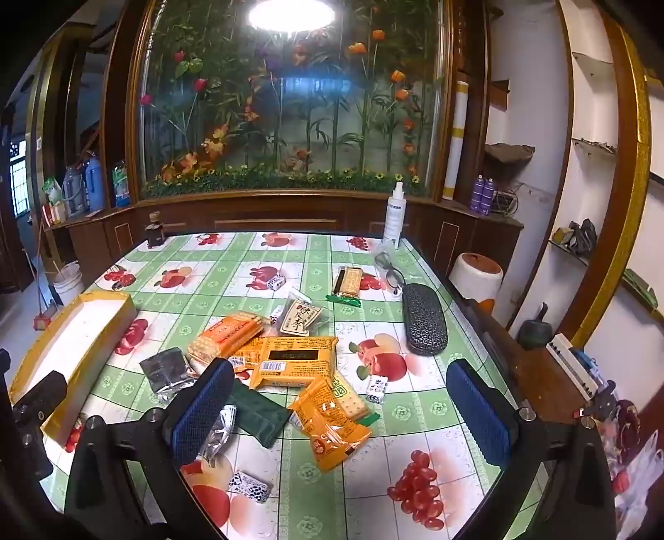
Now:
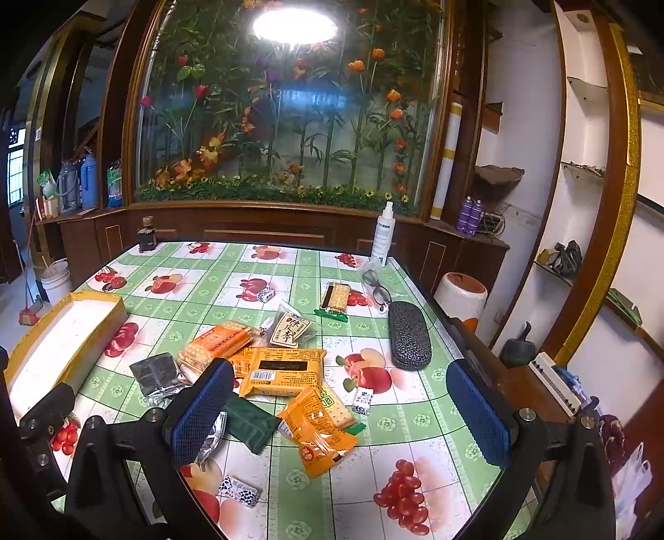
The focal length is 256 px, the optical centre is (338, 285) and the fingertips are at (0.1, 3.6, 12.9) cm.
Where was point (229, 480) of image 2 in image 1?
[239, 476]
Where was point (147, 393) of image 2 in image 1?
[156, 390]
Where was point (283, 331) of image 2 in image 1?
[293, 319]
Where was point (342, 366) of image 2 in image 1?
[355, 353]
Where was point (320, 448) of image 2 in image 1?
[331, 441]
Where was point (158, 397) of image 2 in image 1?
[167, 393]
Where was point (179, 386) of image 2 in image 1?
[188, 380]
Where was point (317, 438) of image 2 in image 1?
[328, 431]
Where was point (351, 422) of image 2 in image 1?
[365, 412]
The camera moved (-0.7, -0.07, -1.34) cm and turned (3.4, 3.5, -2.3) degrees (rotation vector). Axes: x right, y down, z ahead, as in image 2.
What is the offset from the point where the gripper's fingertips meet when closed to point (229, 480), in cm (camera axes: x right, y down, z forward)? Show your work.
Match in image 1: (239, 476)
Lens distortion: large, but it mostly cancels out here
Without the rotation = (239, 476) rotated by (-3.4, -3.5, 2.3) degrees = (207, 502)
Shift in x = 207 - 229 = -22 px
Pixels from centre = 207 - 338 = -131 px
Depth = (focal length × move right - pixels from centre × move ahead) / shift = (256 × (-0.7) - (-131) × (-1.34)) / (-22) = (-179.2 - 175.54) / (-22) = -354.74 / (-22) = 16.1 cm
Right of the camera ≈ -9.6 cm
Down from the camera ≈ 17.1 cm
Offset = (right, down, depth) - fingertips = (-9.6, 17.1, 16.1) - (0.1, 3.6, 12.9) = (-9.7, 13.5, 3.2) cm
Between the fingers? no
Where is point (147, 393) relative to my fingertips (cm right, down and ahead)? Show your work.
Match in image 1: (156, 390)
Lens distortion: too large to triangulate
Depth by eye ≈ 21.6 cm
Right of the camera ≈ -22.3 cm
Down from the camera ≈ 12.6 cm
Offset = (right, down, depth) - fingertips = (-22.3, 12.6, 21.6) - (0.1, 3.6, 12.9) = (-22.4, 9.0, 8.7) cm
Between the fingers? no
